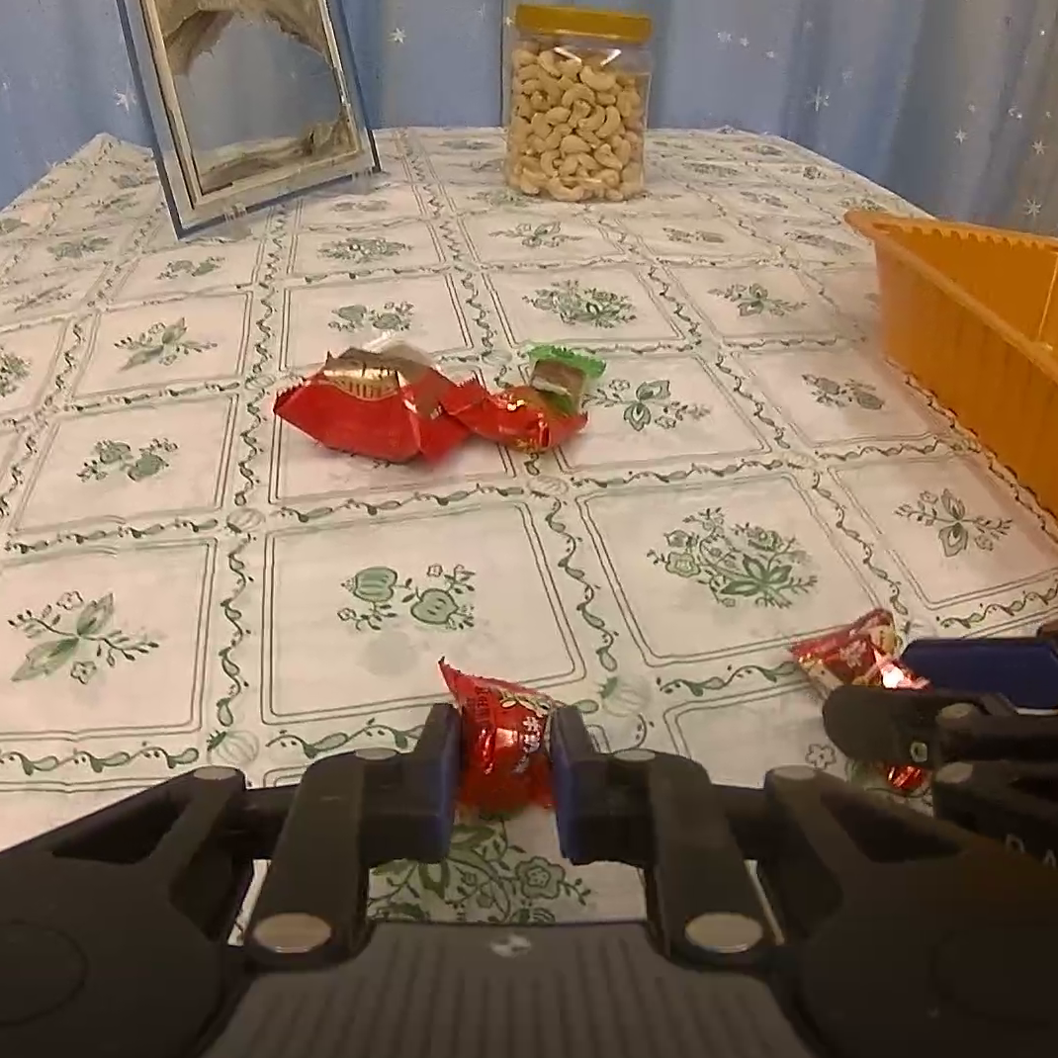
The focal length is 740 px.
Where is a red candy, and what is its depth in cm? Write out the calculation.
Position in the image: (503, 718)
Edges: (496, 679), (514, 810)
Span in the image = √((514 - 496)² + (810 - 679)²) = 132 px
True span ≈ 2.8 cm
Distance = focal length × true span / span in the image = 740 × 2.8 / 132 = 15.7 cm
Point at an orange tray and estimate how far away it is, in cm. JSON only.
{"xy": [998, 294], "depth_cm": 34.5}
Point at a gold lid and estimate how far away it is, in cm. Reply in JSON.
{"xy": [536, 17], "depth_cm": 39.4}
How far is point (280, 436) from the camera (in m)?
0.26
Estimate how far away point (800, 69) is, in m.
0.75
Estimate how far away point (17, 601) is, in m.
0.20
